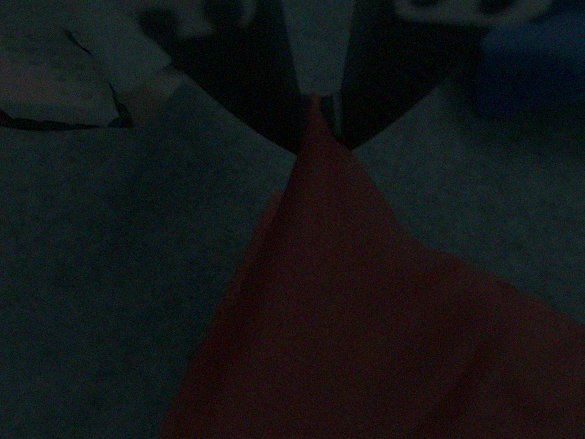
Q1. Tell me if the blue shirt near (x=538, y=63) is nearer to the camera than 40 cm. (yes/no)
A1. yes

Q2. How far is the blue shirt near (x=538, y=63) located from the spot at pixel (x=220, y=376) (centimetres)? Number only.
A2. 16.5

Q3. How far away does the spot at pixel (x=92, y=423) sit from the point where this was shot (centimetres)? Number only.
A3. 14.9

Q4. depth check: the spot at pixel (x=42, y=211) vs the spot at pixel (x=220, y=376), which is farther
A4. spot at pixel (x=42, y=211)

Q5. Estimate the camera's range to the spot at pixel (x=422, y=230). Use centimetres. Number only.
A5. 17.6

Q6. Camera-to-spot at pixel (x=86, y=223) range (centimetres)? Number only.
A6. 17.9

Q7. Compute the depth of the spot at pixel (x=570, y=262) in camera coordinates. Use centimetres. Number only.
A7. 16.9

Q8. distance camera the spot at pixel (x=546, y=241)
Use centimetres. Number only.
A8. 17.3

